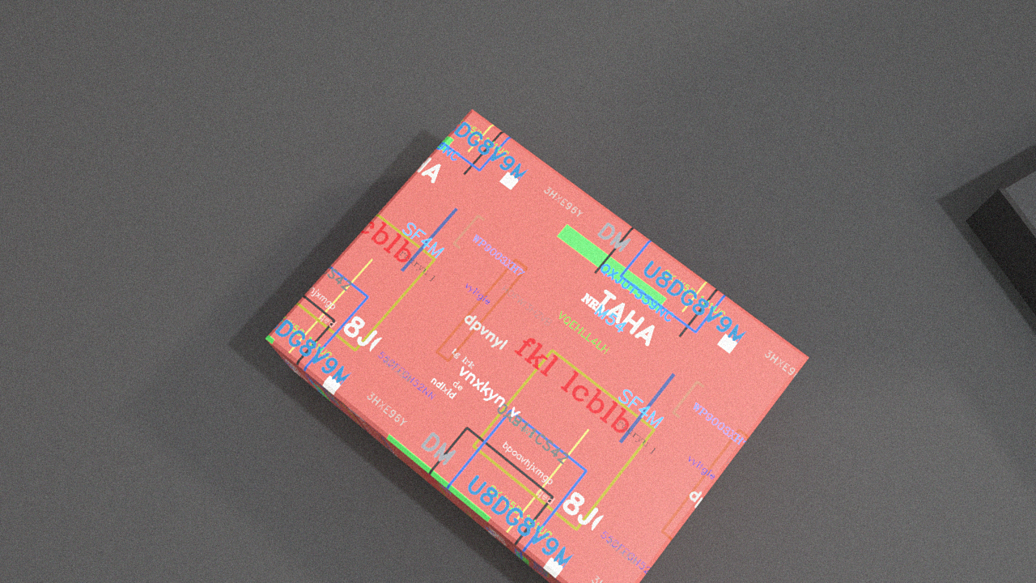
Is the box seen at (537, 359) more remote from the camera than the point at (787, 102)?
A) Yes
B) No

B

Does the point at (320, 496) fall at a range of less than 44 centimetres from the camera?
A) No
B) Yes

B

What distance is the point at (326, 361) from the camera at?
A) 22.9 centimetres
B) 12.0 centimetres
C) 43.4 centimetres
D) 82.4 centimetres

A

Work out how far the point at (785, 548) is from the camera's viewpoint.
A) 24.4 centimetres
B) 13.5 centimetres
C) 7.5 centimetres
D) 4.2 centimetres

A

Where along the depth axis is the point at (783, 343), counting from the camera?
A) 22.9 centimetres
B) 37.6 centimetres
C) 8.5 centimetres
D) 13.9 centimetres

A

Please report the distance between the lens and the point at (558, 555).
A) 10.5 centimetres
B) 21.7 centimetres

B

